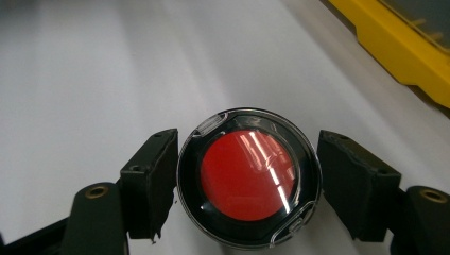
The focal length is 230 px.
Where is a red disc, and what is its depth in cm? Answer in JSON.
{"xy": [247, 175], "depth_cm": 8.2}
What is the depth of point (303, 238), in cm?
12.0
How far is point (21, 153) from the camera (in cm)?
14.9
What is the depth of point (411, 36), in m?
0.15
